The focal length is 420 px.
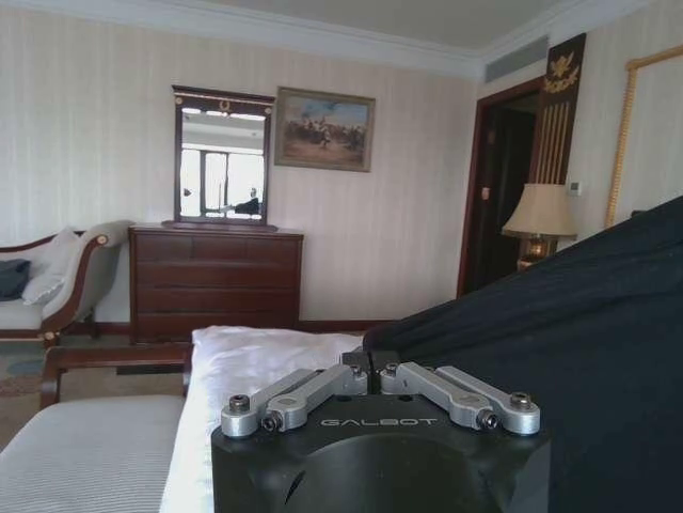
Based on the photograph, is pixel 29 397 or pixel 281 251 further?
pixel 281 251

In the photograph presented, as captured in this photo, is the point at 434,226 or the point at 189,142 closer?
the point at 189,142

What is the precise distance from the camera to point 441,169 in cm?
375.4

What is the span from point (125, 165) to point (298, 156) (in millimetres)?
1291

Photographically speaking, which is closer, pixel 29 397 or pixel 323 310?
pixel 29 397

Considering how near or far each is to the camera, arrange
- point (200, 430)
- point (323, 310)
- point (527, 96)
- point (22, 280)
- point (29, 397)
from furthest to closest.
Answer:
1. point (323, 310)
2. point (527, 96)
3. point (22, 280)
4. point (29, 397)
5. point (200, 430)

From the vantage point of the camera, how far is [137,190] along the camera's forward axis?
314.0 centimetres

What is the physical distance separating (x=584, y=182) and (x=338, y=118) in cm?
187.9

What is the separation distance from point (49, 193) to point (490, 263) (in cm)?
354.1

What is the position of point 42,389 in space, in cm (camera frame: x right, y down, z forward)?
(-96.4, 40.8, 133.7)

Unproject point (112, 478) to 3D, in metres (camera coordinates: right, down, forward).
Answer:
(-0.551, 0.516, 0.997)

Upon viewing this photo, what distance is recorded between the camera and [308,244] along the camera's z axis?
3.544m

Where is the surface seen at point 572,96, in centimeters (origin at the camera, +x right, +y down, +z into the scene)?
(144.8, -104.3, 263.5)

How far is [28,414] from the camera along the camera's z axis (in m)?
2.056

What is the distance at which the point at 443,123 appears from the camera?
3.689m

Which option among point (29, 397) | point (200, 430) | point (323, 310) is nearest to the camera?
point (200, 430)

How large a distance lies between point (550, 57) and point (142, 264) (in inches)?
120.87

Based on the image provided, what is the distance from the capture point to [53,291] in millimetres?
2553

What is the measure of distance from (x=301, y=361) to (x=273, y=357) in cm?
9.1

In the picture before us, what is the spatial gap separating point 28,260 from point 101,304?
590 mm

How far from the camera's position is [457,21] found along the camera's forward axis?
308.6cm

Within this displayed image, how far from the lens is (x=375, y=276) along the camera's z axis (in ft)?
12.290

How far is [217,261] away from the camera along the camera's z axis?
2.908m
